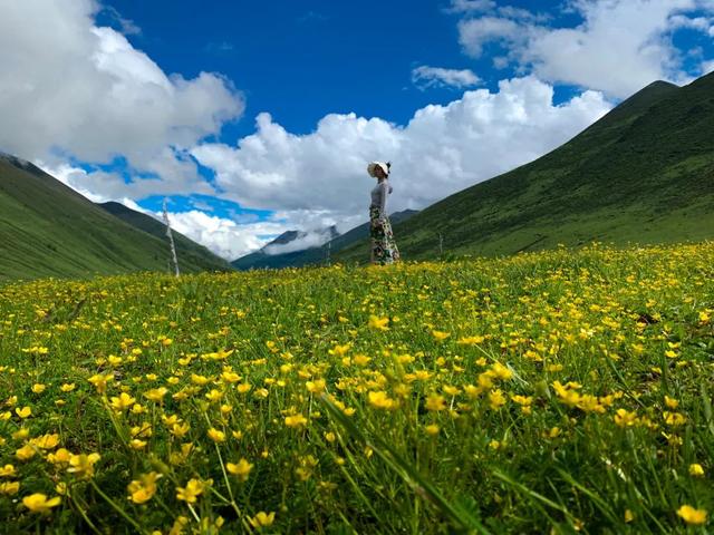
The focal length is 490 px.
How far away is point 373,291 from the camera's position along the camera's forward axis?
9.00 meters

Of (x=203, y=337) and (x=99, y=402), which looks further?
(x=203, y=337)

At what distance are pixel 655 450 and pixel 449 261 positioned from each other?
13291 millimetres

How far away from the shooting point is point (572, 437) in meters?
2.67

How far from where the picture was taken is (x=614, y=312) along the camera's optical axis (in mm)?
6305

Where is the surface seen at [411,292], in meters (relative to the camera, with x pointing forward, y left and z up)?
(8.78, -0.97, -0.45)

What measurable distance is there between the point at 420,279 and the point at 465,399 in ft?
19.8

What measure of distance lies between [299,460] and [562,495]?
1328mm

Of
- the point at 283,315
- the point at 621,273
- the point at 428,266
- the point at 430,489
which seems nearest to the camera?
the point at 430,489

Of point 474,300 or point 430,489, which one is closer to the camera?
point 430,489

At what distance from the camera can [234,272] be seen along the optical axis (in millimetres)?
15492

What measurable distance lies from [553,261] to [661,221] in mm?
69159

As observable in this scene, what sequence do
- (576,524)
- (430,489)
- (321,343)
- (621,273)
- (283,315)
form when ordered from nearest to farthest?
(430,489), (576,524), (321,343), (283,315), (621,273)

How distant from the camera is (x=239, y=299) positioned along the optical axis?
30.1 feet

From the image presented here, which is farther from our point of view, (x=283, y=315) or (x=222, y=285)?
(x=222, y=285)

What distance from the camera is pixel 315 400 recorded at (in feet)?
11.6

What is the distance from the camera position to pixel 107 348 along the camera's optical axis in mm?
6219

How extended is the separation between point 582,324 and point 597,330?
0.95ft

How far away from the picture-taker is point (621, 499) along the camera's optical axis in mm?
2021

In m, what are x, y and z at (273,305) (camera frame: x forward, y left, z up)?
(8.32, 1.42, -0.66)

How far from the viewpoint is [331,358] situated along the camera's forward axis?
5180 millimetres

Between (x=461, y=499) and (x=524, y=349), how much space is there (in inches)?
140

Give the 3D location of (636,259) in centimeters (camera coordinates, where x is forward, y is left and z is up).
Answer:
(1136, -650, 19)
